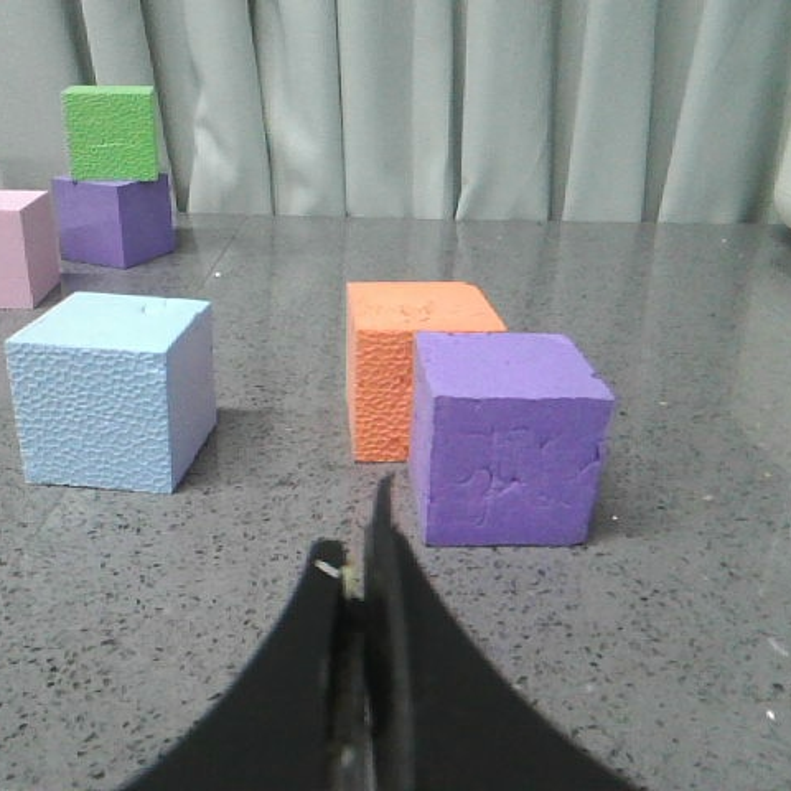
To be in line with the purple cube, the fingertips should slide 4.9 cm to the right.
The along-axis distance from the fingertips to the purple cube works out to 14.5 cm.
